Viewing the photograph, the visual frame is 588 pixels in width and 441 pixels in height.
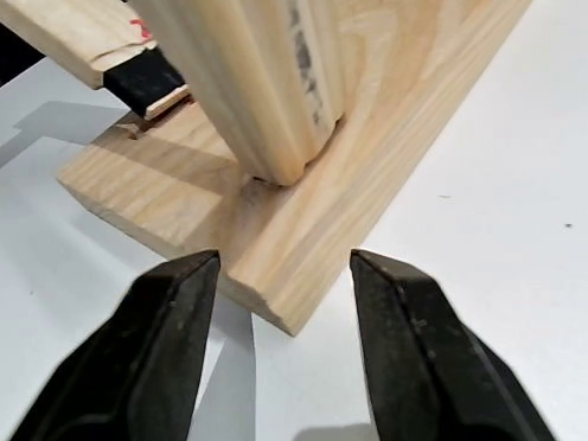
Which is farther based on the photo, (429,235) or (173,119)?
(173,119)

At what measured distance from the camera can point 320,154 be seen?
0.411 ft

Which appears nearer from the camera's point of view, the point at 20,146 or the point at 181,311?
the point at 181,311

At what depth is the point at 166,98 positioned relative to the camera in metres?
0.173

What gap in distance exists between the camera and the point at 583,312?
0.095 metres

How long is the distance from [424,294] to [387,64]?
0.112m

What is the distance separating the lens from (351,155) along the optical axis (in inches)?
4.72

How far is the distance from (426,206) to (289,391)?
7.7cm

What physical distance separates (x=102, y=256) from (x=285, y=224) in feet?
0.348

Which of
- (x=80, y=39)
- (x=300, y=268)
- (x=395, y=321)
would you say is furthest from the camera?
(x=80, y=39)

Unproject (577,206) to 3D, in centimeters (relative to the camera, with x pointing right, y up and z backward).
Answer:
(8.5, 0.4, -11.1)

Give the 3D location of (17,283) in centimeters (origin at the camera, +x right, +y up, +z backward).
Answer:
(-13.9, -3.2, -17.6)

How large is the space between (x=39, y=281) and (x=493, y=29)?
0.782ft

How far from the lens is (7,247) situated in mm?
201

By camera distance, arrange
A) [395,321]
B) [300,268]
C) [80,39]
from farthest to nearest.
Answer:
[80,39], [300,268], [395,321]

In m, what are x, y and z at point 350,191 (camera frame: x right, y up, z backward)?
(0.018, 0.009, -0.114)

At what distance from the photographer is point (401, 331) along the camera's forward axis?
65 millimetres

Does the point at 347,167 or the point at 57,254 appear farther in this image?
the point at 57,254

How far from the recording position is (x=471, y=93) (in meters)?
0.159

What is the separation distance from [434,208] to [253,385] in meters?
0.084

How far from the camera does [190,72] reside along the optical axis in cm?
9.0

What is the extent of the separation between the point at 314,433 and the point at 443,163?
10.3 centimetres

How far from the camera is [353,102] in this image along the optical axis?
0.459 ft
